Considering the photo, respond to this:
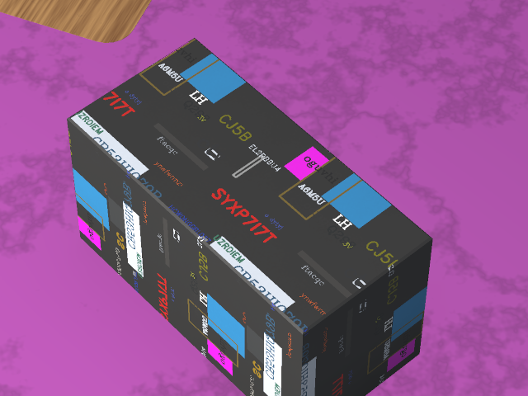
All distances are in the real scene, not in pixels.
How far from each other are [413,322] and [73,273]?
13.5 cm

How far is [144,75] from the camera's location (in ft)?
2.345

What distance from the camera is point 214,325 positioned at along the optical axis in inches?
27.52

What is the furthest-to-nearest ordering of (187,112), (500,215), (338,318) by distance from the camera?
1. (500,215)
2. (187,112)
3. (338,318)

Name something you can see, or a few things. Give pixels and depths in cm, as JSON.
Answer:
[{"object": "box", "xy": [247, 232], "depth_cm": 67.0}]

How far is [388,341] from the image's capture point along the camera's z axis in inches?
27.44

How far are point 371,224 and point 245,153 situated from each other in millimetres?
54

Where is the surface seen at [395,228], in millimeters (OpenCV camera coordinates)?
(45, 11, 671)

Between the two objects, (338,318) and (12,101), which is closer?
(338,318)

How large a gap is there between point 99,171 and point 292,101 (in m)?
0.123

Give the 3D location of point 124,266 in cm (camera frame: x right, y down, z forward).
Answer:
(-5.2, 2.5, 73.6)

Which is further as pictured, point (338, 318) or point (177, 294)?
point (177, 294)

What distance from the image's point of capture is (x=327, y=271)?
25.96 inches

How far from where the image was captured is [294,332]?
64.9cm

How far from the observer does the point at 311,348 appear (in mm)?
655

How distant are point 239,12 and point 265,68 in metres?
0.034

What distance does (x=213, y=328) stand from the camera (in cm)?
70.2

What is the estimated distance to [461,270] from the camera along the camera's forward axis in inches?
29.49
